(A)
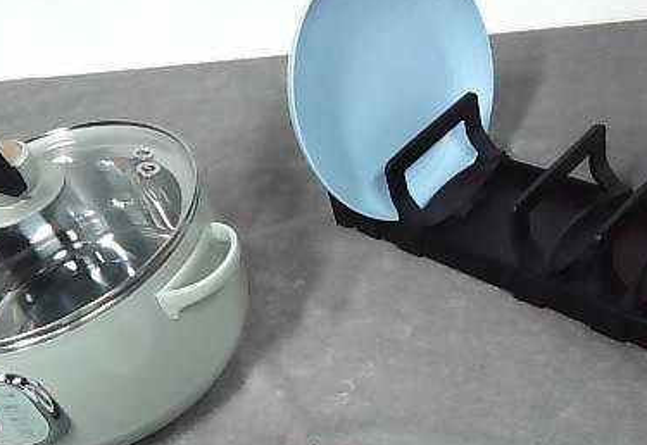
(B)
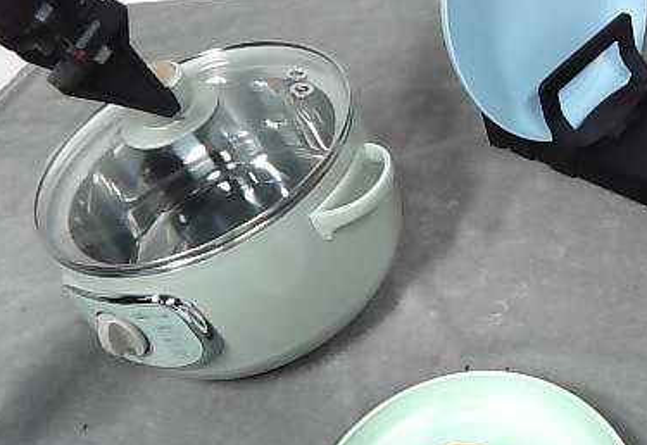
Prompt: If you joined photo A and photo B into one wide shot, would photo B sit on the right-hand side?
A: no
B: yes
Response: A

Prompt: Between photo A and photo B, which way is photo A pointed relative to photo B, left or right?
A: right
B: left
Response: A

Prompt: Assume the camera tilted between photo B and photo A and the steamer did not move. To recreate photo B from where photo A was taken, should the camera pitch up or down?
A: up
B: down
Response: B

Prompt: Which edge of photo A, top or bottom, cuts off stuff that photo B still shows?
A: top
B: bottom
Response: B

